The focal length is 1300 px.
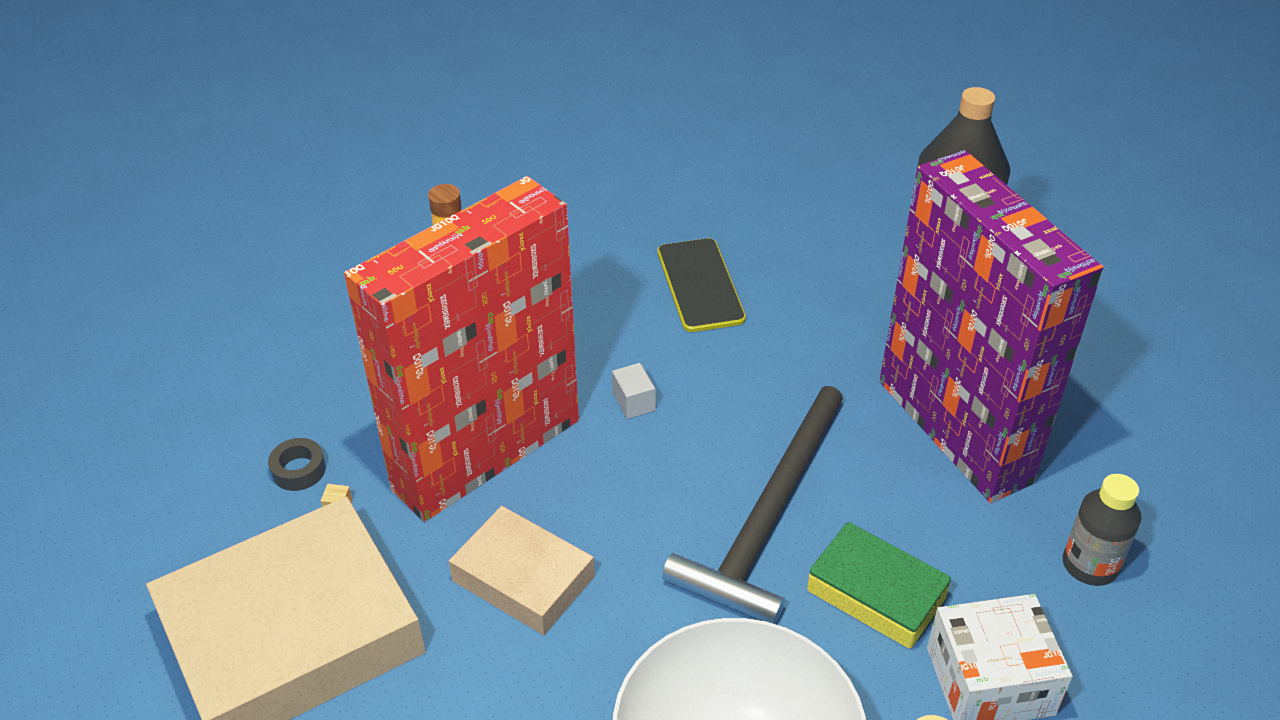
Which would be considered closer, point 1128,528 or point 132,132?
point 1128,528

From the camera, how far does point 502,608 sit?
3.861ft

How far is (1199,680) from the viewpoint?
1.127 m

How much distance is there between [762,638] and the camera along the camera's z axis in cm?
108.7

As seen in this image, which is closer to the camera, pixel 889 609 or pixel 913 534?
pixel 889 609

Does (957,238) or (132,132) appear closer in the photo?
(957,238)

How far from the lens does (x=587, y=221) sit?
1579 millimetres

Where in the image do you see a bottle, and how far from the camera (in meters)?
[1103, 531], 1.146 meters

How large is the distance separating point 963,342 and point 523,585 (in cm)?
46.2

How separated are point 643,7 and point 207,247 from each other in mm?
758

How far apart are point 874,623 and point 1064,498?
10.01 inches

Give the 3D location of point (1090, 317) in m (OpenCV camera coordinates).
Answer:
(0.502, -0.047, 1.454)

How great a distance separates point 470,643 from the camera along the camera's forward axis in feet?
3.795

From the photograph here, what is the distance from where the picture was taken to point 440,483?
1.237 meters

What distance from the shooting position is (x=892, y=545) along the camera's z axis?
1191 millimetres

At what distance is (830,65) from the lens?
1.824 m

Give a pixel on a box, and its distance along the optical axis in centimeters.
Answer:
[287,618], 111.3 centimeters

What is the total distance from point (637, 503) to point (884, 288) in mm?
421

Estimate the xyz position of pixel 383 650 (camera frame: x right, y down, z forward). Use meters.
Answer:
(-0.219, 0.248, 1.114)
